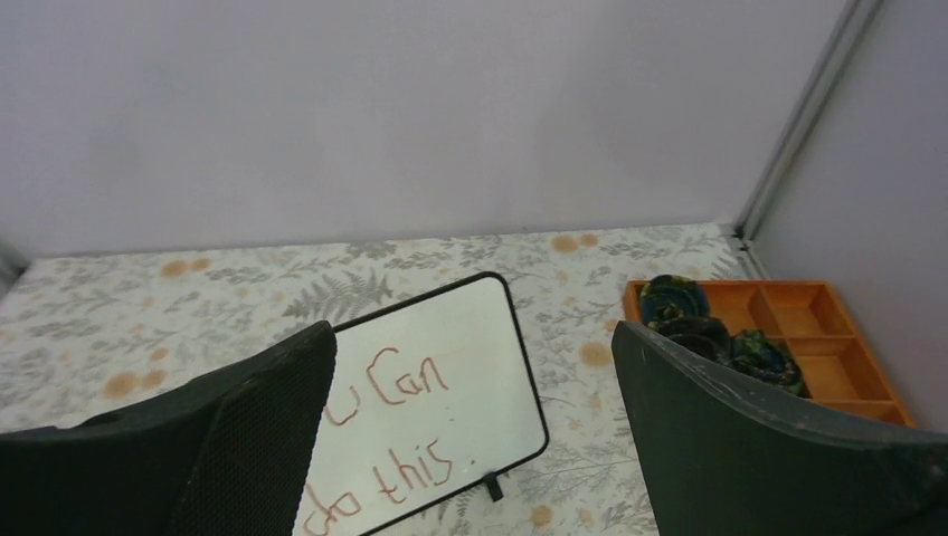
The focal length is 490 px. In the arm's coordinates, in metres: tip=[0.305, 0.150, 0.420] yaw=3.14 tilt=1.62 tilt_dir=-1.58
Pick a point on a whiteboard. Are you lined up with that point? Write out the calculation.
Whiteboard: at (433, 423)
Going straight down, the gripper lands: below the picture
Offset right in the picture ≈ -0.059 m
Offset up in the picture ≈ 0.121 m
Picture right, in the arm's axes = (cos(yaw), sin(yaw)) = (cos(3.14), sin(3.14)) = (-1.000, 0.002)
Picture up, in the arm's axes = (-sin(yaw), cos(yaw)) = (-0.002, -1.000)
Move = offset right × picture right + offset up × picture up = -0.059 × (-1.000, 0.002) + 0.121 × (-0.002, -1.000) = (0.059, -0.121) m
Goal = tip + move = (0.305, 0.150) + (0.059, -0.121) = (0.364, 0.029) m
Distance to move = √(0.059² + (-0.121)²) = 0.135 m
Lined up (within 0.02 m)? 0.135 ≥ 0.02, so no
